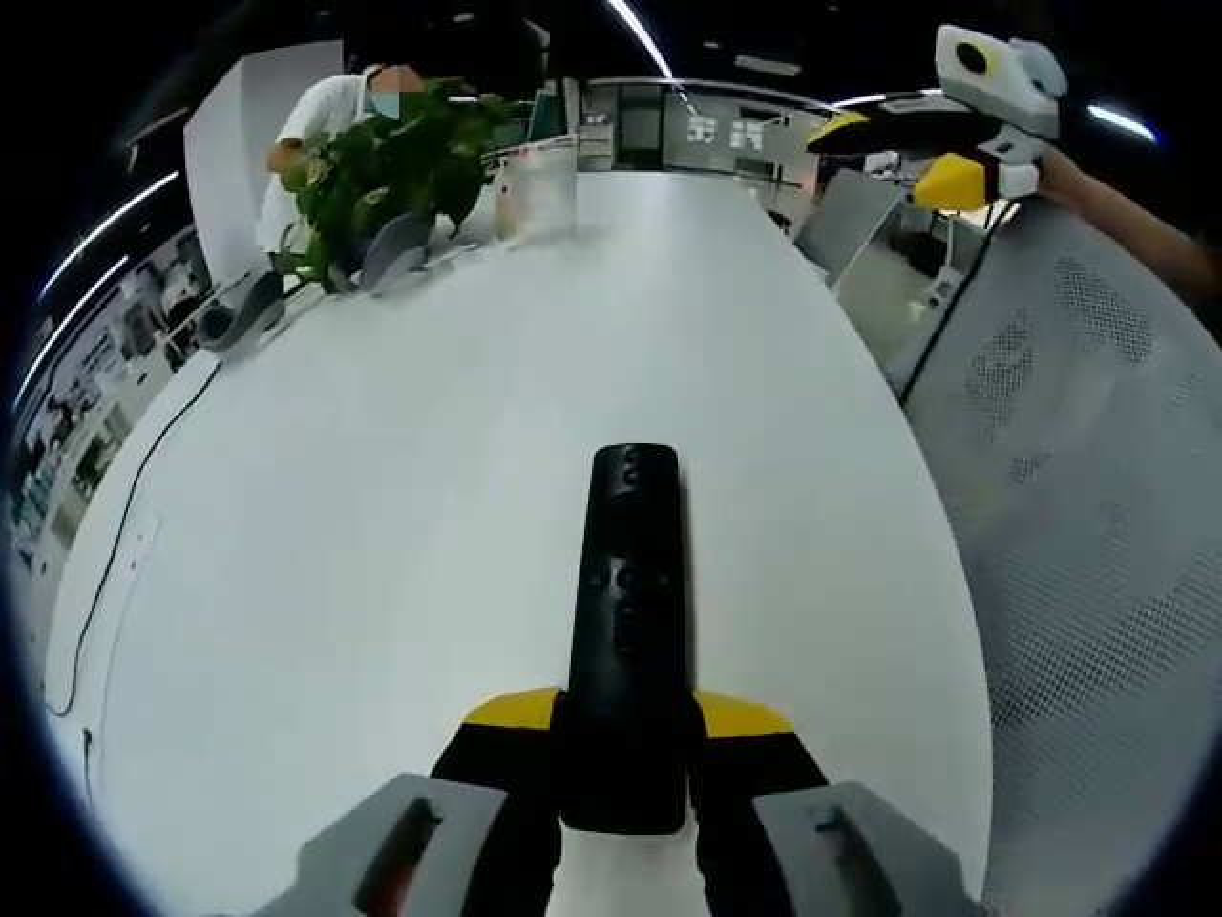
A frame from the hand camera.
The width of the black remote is 1.4 inches.
